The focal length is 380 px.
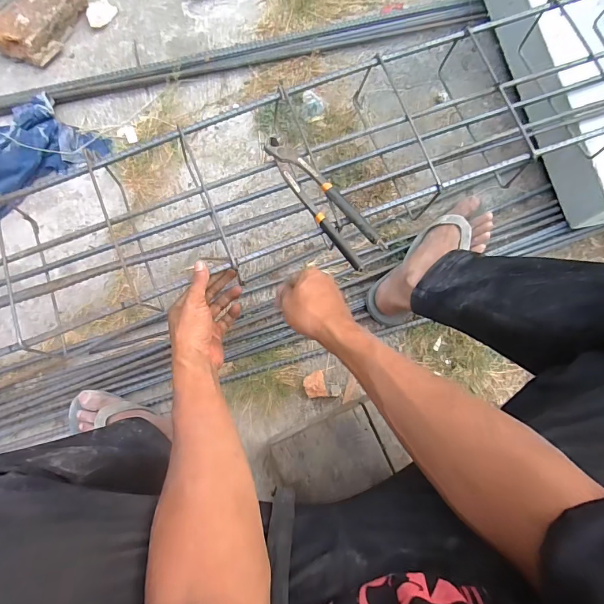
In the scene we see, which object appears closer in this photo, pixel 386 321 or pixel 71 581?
pixel 71 581

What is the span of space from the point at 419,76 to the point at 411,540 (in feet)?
2.908

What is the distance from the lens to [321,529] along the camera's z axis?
36.6 cm

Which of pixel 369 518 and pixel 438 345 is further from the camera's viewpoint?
pixel 438 345

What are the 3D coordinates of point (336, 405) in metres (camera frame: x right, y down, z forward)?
(0.061, 0.187, 0.694)

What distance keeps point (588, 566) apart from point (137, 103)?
96.2 cm

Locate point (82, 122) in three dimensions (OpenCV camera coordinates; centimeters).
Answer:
(-45.6, -37.1, 77.6)

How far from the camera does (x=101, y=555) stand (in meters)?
0.281

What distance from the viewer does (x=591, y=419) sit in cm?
30.5

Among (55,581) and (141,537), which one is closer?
(55,581)

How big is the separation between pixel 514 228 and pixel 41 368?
3.048 ft

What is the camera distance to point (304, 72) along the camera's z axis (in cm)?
84.1

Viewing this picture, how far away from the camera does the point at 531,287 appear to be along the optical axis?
0.424 meters

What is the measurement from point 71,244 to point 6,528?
2.008 feet

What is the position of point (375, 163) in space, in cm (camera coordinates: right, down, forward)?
(14.6, -27.7, 78.2)

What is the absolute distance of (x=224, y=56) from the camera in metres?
0.821

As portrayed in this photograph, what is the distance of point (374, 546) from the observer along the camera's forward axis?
0.343m

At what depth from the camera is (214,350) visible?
0.468 m

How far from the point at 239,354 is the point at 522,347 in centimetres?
44.6

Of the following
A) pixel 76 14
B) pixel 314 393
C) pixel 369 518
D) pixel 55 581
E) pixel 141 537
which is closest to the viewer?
pixel 55 581

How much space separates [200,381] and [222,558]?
18.0 centimetres

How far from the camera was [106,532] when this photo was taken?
29.4cm

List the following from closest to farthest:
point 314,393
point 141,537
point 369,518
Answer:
point 141,537
point 369,518
point 314,393
